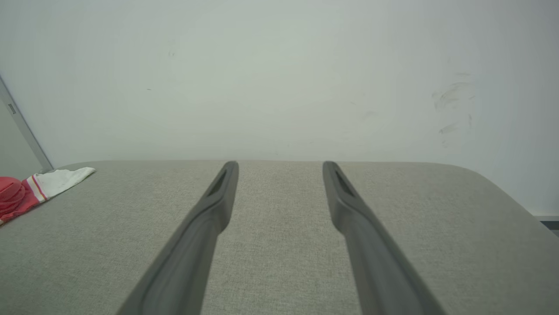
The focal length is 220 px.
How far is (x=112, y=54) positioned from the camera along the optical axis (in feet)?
1.990

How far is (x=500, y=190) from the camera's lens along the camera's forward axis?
0.382 meters

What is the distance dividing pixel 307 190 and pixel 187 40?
1.656 feet

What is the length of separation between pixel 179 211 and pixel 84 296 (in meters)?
0.152

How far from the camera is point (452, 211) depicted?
0.321 m

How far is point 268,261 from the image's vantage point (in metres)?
0.260

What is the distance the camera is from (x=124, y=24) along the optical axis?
22.28 inches

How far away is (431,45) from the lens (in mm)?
493

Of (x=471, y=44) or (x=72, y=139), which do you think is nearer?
(x=471, y=44)

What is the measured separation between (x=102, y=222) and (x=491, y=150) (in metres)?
0.931

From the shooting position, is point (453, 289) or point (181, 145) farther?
point (181, 145)

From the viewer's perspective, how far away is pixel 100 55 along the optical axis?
2.017ft

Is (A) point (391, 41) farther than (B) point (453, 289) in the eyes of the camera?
Yes

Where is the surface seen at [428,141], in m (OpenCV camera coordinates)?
(0.424, -0.038, 0.592)

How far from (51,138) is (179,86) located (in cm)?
63.1

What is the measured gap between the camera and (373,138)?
61.1 centimetres

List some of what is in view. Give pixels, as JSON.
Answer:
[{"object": "garment", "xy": [26, 190]}]

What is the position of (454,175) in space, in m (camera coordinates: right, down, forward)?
(0.358, 0.040, 0.421)
